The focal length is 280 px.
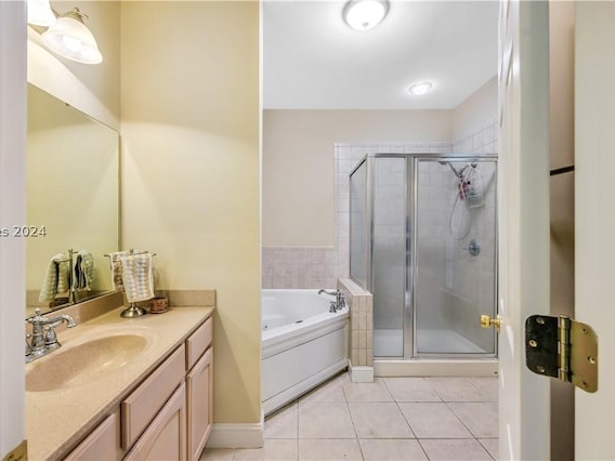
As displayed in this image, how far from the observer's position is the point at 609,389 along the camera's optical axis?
0.35 meters

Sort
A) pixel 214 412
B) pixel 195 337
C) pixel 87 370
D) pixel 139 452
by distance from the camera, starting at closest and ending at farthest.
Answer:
pixel 139 452, pixel 87 370, pixel 195 337, pixel 214 412

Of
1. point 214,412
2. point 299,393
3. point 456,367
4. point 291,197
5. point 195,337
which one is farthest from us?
point 291,197

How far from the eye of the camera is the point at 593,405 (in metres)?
0.37

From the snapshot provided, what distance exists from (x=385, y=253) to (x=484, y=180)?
1.18 meters

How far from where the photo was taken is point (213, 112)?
162 centimetres

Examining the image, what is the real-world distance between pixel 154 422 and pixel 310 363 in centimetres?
139

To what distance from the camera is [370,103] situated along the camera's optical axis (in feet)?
10.7

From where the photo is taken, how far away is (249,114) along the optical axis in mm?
1628

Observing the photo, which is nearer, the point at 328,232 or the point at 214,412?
the point at 214,412

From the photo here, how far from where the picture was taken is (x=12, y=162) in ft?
1.10

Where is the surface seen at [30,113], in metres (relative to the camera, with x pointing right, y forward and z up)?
(-1.08, 1.05, 0.46)

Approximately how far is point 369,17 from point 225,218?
1639mm

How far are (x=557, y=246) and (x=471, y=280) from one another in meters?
2.49

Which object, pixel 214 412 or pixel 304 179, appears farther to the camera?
pixel 304 179

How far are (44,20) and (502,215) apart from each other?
1782 mm

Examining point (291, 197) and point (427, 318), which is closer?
point (427, 318)

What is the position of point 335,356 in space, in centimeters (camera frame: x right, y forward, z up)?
(23, 238, -107)

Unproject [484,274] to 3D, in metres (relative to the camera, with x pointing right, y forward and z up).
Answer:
(1.72, 2.78, -0.43)

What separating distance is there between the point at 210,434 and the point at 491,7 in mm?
3229

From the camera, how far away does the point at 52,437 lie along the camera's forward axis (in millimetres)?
573

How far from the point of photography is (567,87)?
2.21ft

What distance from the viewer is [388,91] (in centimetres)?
301
